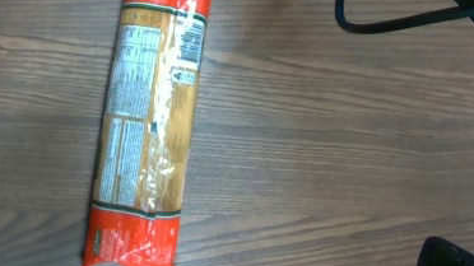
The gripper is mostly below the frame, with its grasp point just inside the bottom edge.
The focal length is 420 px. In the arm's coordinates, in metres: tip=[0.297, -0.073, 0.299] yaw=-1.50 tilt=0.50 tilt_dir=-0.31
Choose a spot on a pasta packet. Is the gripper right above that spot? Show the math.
Pasta packet: pixel (133, 234)
Going straight down, the gripper lands at: (128, 155)
Gap right in the image: about 0.004 m
Gap up in the image: about -0.068 m
Image right, in the arm's axes = (cos(yaw), sin(yaw)) = (cos(-1.50), sin(-1.50)) = (0.071, -0.997)
Image up, in the arm's axes = (-sin(yaw), cos(yaw)) = (0.997, 0.071)
Move = gap right * image right + gap up * image up = 0.004 * (0.071, -0.997) + (-0.068) * (0.997, 0.071) = (-0.068, -0.009) m
Goal = tip + move = (0.297, -0.073) + (-0.068, -0.009) = (0.229, -0.082) m
Length of the move = sqrt((-0.068)^2 + (-0.009)^2) = 0.069 m
Lined up (within 0.02 m)? 0.069 >= 0.02, so no
